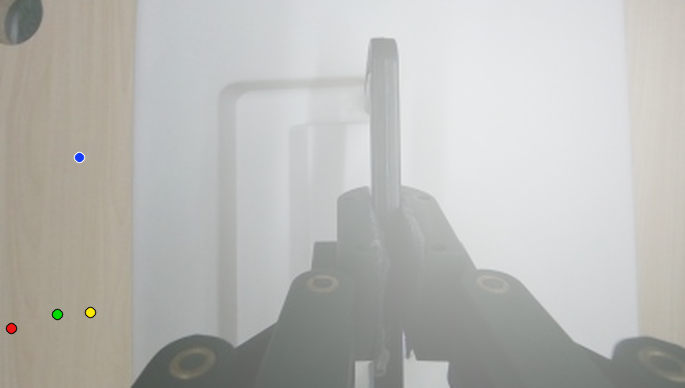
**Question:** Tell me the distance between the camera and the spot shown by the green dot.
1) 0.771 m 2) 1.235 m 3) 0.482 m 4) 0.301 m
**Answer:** 4) 0.301 m

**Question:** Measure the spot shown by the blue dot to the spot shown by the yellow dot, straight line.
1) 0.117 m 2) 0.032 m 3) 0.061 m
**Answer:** 1) 0.117 m

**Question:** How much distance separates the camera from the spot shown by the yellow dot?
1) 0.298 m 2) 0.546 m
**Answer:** 1) 0.298 m

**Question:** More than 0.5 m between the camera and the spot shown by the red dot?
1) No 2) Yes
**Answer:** 1) No

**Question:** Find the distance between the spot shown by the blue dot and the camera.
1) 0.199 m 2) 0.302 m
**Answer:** 2) 0.302 m

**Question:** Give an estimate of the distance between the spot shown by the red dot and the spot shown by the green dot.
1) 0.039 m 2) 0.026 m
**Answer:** 1) 0.039 m

